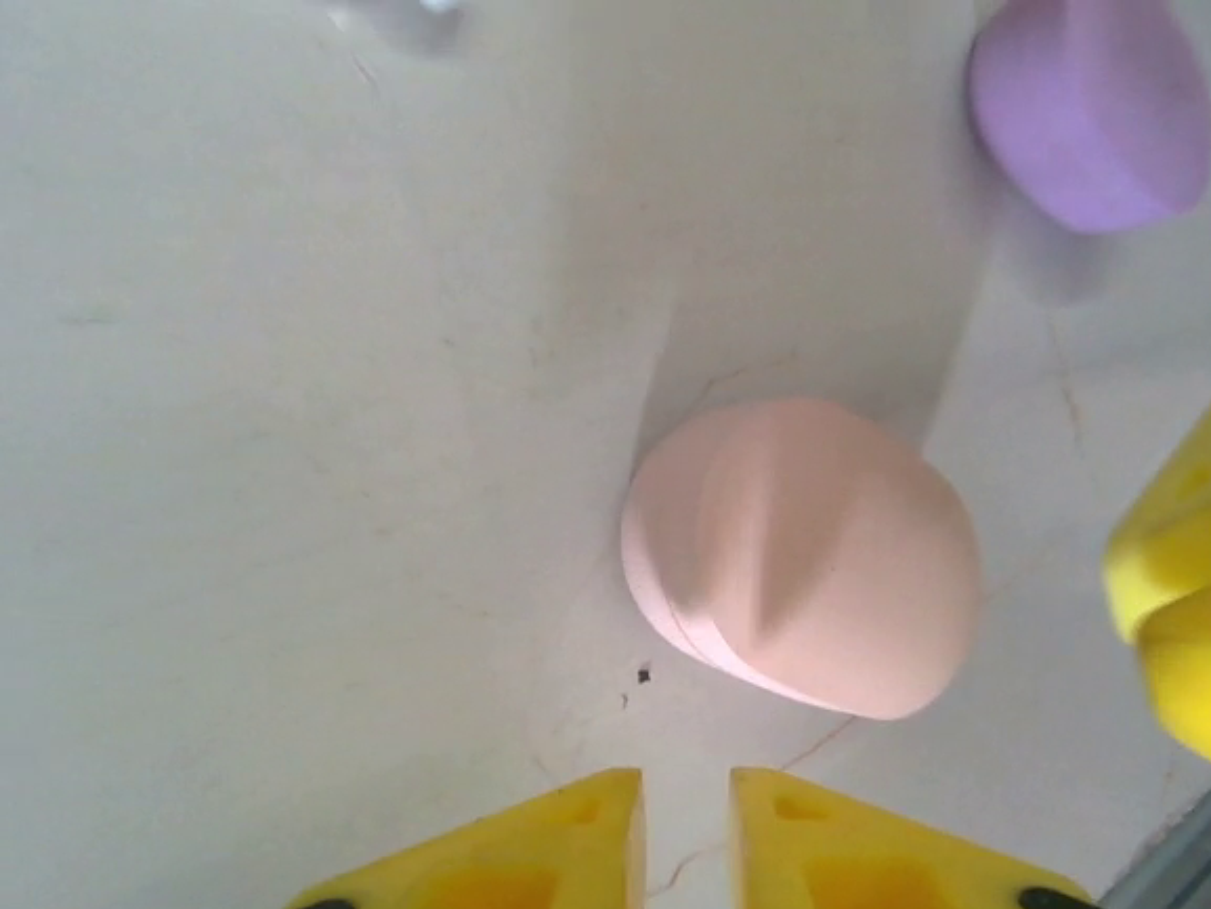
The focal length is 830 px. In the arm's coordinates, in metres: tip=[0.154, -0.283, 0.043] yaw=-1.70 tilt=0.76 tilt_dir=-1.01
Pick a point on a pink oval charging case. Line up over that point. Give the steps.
Pink oval charging case: at (809, 555)
Going straight down, the gripper lands at: (559, 748)
Gap right in the picture: about 0.024 m
Gap up in the picture: about 0.028 m
Picture right, in the arm's axes = (cos(yaw), sin(yaw)) = (cos(-1.70), sin(-1.70)) = (-0.129, -0.992)
Picture up, in the arm's axes = (-sin(yaw), cos(yaw)) = (0.992, -0.129)
Move = gap right * picture right + gap up * picture up = 0.024 * (-0.129, -0.992) + 0.028 * (0.992, -0.129) = (0.025, -0.027) m
Goal = tip + move = (0.154, -0.283) + (0.025, -0.027) = (0.179, -0.310) m
Length of the move = sqrt(0.025^2 + (-0.027)^2) = 0.037 m
Lined up before moving (within 0.02 m)? 0.037 >= 0.02, so no
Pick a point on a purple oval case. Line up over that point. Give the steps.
Purple oval case: at (1092, 108)
Going straight down, the gripper lands at: (559, 748)
Gap right in the picture: about 0.095 m
Gap up in the picture: about 0.107 m
Picture right, in the arm's axes = (cos(yaw), sin(yaw)) = (cos(-1.70), sin(-1.70)) = (-0.129, -0.992)
Picture up, in the arm's axes = (-sin(yaw), cos(yaw)) = (0.992, -0.129)
Move = gap right * picture right + gap up * picture up = 0.095 * (-0.129, -0.992) + 0.107 * (0.992, -0.129) = (0.094, -0.108) m
Goal = tip + move = (0.154, -0.283) + (0.094, -0.108) = (0.248, -0.391) m
Length of the move = sqrt(0.094^2 + (-0.108)^2) = 0.143 m
Lined up before moving (within 0.02 m)? 0.143 >= 0.02, so no
